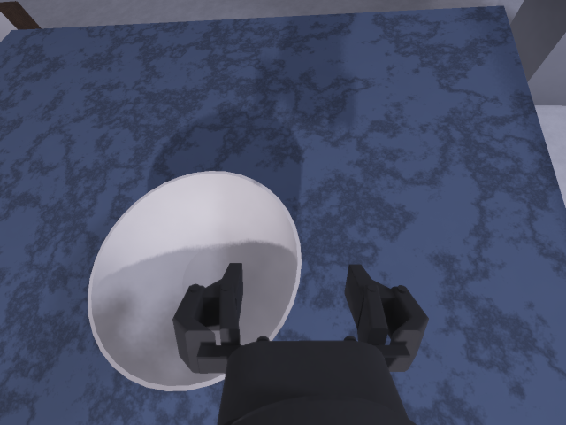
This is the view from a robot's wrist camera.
[request] How far does the surface at [388, 174] sit from the bowl at [183, 254]?
[reply] About 240 mm apart.
[request] Could you estimate how far the bowl at [183, 254] is from the camera?
[reply] Estimated at 290 mm.
[request] Please tell me the depth of the surface at [316, 297] as seen from the camera.
[reply] That's 258 mm.
